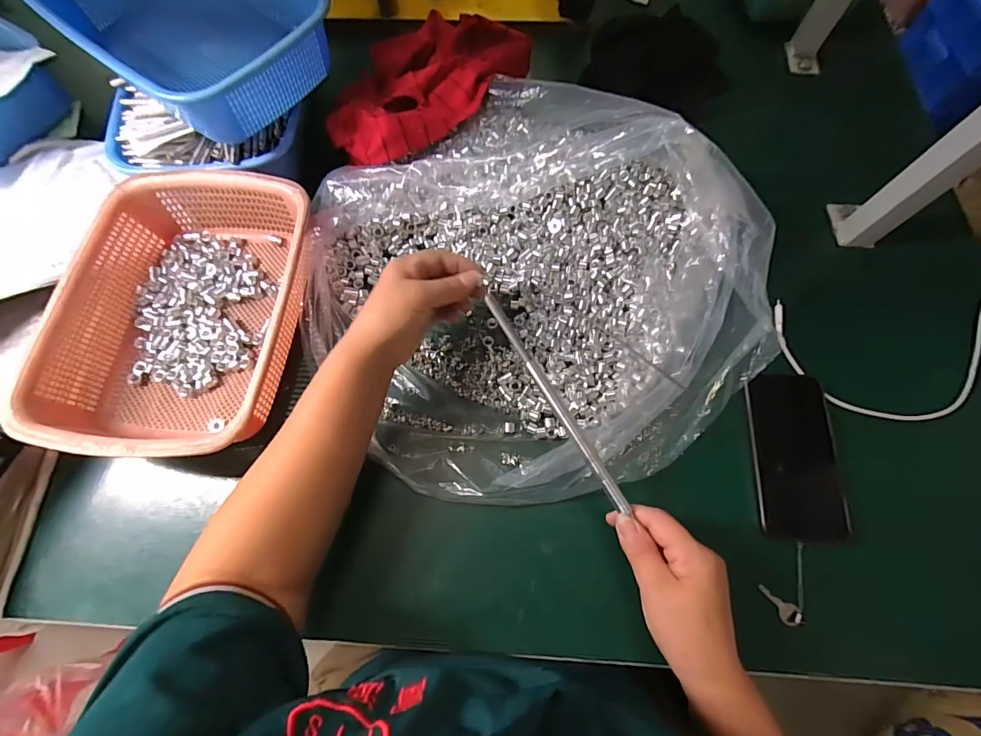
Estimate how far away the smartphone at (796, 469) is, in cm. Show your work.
Opposite edges: (785, 375), (808, 543)
Actual span parallel to the image plane ≈ 16.1 cm
Apparent span = √((808 - 785)² + (543 - 375)²) = 170 px
Focal length ≈ 430 px
Distance from the camera = focal length × actual span / apparent span = 430 × 16.1 / 170 = 40.7 cm
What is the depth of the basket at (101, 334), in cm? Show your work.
Opposite edges: (8, 434), (303, 190)
Actual span parallel to the image plane ≈ 38.2 cm
Apparent span = √((303 - 8)² + (434 - 190)²) = 383 px
Distance from the camera = focal length × actual span / apparent span = 430 × 38.2 / 383 = 42.9 cm
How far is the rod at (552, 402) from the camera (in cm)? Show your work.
Opposite edges: (486, 293), (628, 515)
Actual span parallel to the image plane ≈ 21.7 cm
Apparent span = √((628 - 486)² + (515 - 293)²) = 264 px
Distance from the camera = focal length × actual span / apparent span = 430 × 21.7 / 264 = 35.3 cm
